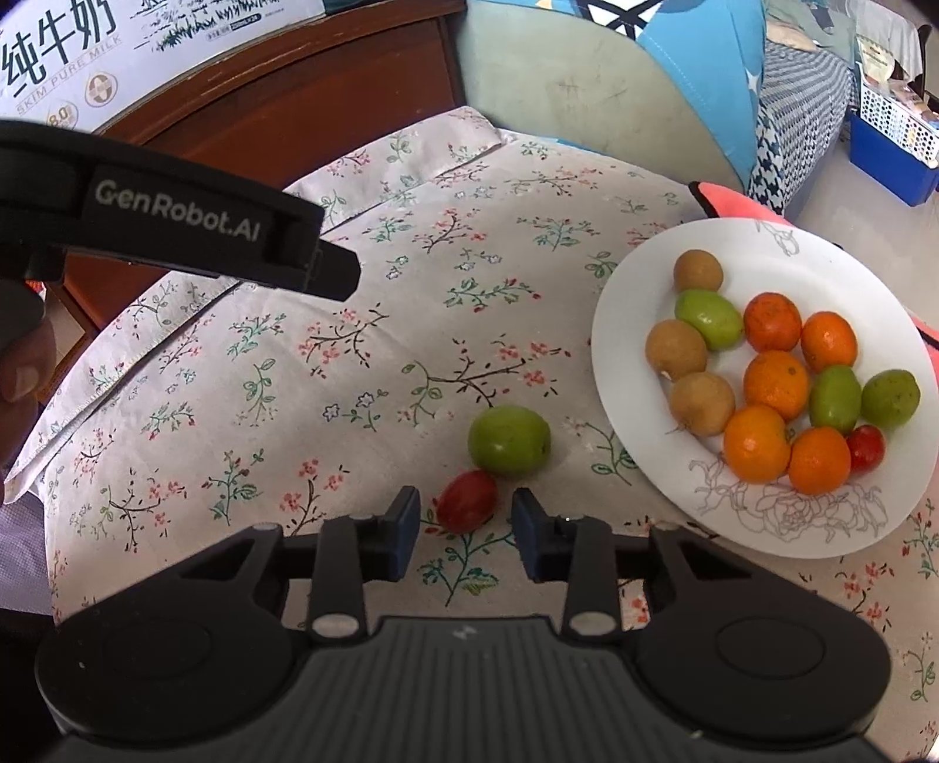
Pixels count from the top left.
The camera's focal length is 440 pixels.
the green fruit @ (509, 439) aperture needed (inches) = 1.3
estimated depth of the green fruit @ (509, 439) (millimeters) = 165
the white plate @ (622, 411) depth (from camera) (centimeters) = 18.0
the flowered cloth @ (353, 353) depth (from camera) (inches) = 9.4
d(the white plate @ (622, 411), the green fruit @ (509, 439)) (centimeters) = 5.5
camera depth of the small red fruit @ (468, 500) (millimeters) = 162
